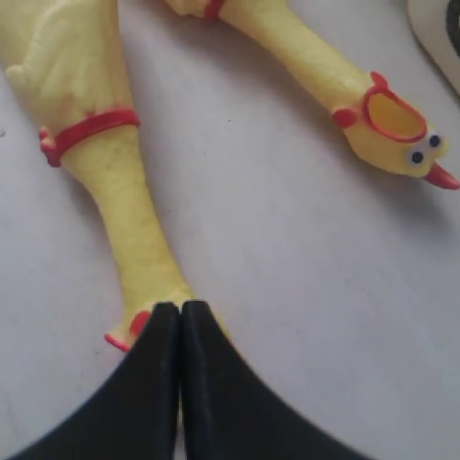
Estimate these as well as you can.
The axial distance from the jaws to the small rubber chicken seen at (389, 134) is 5.5 inches.
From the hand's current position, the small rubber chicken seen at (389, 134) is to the right.
